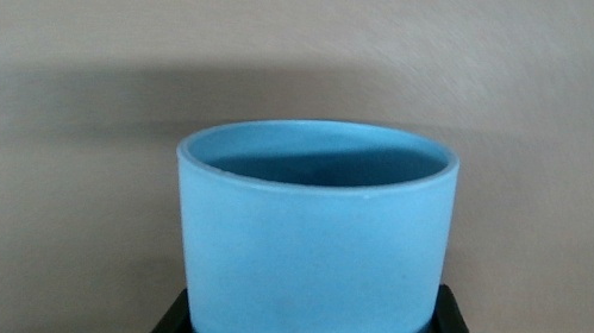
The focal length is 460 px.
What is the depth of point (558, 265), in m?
0.185
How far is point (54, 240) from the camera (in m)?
0.175
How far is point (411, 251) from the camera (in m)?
0.112
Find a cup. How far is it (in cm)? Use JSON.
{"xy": [316, 221], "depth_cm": 10.1}
